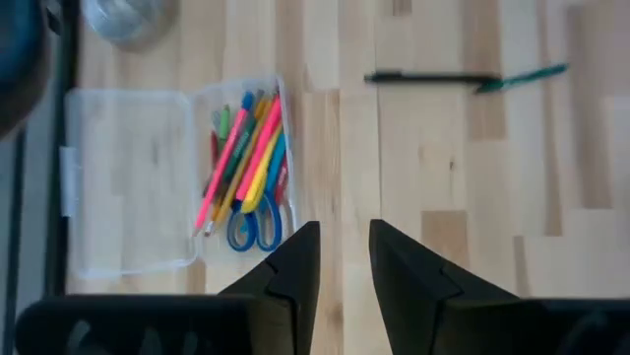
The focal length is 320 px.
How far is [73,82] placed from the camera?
1.569 feet

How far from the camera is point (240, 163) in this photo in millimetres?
370

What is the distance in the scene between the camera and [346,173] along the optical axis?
0.37 meters

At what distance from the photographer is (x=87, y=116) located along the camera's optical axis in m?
0.47

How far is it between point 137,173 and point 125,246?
0.333 ft

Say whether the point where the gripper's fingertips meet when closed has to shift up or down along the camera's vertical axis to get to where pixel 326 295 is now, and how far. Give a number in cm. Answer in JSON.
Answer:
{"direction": "down", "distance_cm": 11.2}

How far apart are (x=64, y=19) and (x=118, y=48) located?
4.05 inches

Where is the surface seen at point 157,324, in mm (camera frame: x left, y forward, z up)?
(18, 35, -16)

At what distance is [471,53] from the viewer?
13.74 inches

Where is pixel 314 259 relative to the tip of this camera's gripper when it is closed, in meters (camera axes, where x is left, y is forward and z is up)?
(0.011, -0.028, -0.001)

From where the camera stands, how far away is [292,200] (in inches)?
14.97

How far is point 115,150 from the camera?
453mm

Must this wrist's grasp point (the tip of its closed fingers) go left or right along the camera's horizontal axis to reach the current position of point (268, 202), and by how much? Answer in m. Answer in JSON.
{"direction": "left", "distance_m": 0.065}

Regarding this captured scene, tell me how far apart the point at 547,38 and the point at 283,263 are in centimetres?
39.8

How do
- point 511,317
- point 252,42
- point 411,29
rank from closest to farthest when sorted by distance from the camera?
point 511,317
point 411,29
point 252,42

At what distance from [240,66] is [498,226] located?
0.36 meters

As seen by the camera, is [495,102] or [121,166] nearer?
[495,102]

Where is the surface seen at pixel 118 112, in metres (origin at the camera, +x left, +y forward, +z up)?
(0.287, 0.458, 0.098)

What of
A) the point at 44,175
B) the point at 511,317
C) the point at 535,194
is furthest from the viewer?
the point at 44,175

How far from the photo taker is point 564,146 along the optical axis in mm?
320

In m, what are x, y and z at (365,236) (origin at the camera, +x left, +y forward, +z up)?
(-0.055, 0.360, -0.063)

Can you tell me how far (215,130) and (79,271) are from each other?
28.7cm

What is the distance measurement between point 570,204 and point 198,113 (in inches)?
17.38

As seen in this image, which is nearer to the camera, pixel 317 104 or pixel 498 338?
pixel 498 338

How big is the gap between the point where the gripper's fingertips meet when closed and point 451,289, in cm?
5.1

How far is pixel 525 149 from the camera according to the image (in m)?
0.33
